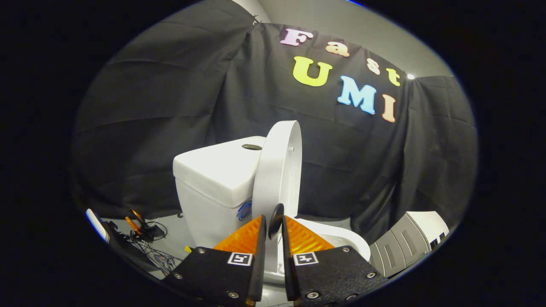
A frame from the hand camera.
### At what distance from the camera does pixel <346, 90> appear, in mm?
Its depth is about 910 mm.

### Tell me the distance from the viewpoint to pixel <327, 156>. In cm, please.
99.3 cm, roughly.

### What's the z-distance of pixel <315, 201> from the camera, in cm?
I'd say 106.5 cm.

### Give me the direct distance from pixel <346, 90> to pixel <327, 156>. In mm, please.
I get 655 mm.

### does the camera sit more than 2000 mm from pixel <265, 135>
no

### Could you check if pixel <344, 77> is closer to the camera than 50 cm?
no

